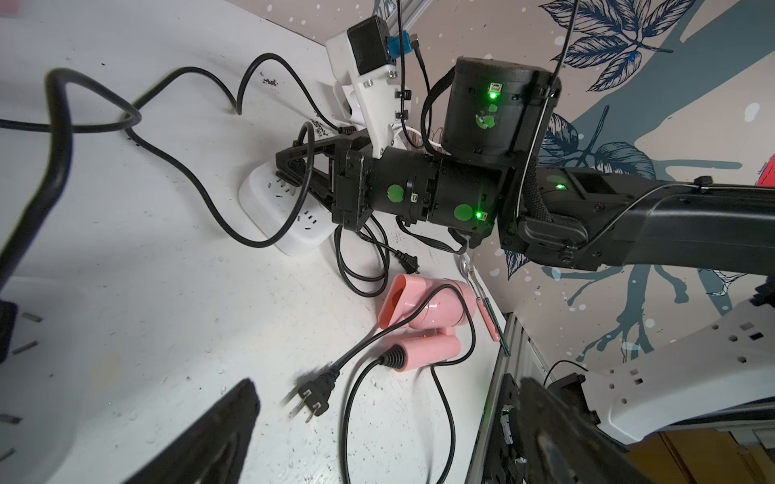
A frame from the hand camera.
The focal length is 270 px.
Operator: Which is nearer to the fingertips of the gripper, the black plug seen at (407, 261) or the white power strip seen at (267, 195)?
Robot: The white power strip
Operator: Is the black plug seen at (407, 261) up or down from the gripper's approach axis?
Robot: Down
